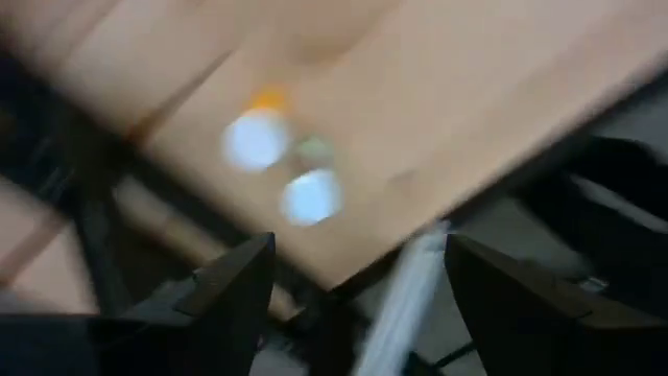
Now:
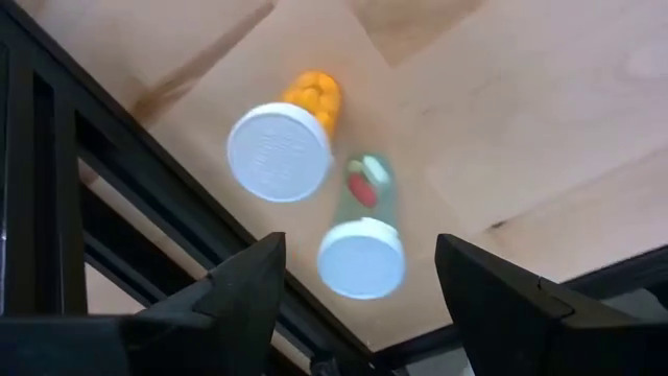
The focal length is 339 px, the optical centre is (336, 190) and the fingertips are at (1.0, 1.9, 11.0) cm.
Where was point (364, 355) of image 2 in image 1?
[323, 292]
